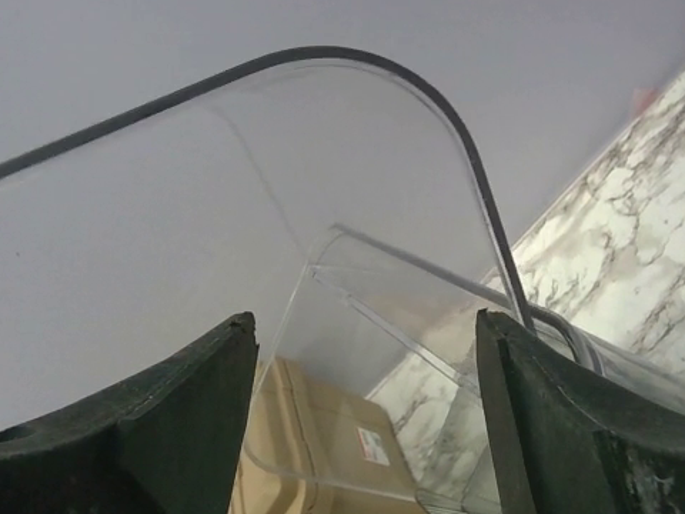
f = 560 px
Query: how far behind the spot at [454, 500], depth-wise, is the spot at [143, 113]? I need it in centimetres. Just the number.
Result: 8.9
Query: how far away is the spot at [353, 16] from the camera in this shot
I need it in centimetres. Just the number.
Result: 52.0
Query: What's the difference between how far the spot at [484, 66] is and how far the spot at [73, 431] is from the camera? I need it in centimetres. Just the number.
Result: 48.2
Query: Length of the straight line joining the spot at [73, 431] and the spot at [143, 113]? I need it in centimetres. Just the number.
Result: 52.4
